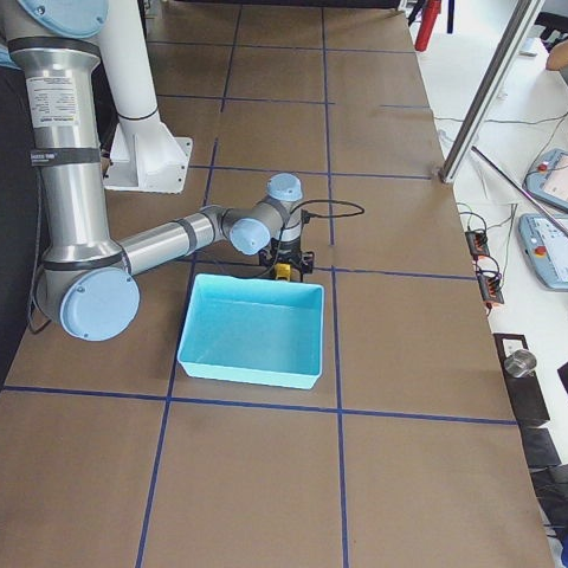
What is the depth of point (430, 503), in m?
0.896
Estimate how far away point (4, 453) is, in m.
0.955
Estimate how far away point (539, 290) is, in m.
1.320
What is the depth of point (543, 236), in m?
1.402
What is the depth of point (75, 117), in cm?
59.6
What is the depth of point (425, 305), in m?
1.169
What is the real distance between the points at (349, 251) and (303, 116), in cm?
65.2
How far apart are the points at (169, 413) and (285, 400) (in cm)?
26.9
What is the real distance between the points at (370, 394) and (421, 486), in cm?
21.3
